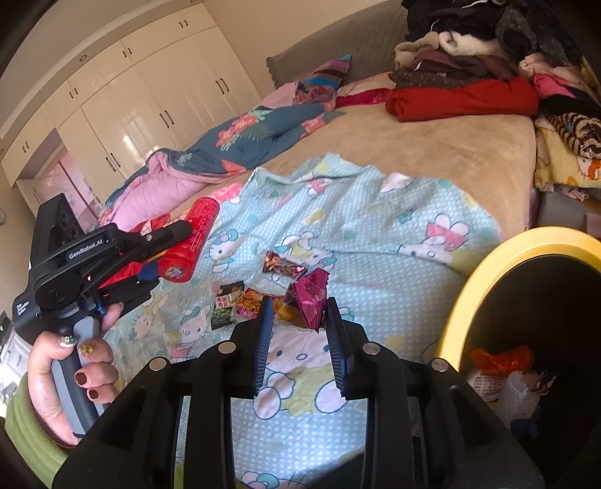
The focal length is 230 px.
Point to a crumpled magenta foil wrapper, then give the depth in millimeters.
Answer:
[308, 297], 115 millimeters

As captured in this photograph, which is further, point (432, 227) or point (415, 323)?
point (432, 227)

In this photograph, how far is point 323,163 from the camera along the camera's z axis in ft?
1.44

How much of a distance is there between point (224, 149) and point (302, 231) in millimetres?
730

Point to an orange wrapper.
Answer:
[255,301]

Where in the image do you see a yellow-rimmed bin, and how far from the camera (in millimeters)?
(488, 271), 143 millimeters

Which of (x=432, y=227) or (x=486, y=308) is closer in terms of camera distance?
(x=486, y=308)

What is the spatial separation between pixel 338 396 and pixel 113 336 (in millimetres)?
533

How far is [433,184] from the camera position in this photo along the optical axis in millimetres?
249

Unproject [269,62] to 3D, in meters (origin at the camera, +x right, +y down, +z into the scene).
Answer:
(-0.300, -1.855, 1.757)

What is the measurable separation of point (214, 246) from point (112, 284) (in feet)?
0.86

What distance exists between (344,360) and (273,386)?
0.15m

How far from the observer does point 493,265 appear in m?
0.14

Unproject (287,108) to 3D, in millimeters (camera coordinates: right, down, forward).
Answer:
(-49, -618, 896)

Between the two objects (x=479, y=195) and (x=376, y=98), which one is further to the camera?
(x=376, y=98)

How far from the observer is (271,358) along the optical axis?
211 mm

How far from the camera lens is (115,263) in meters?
0.13

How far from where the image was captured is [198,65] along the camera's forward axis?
1.98m

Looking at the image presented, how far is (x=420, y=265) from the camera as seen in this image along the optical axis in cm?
21.4

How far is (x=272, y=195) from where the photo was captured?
49.2 cm
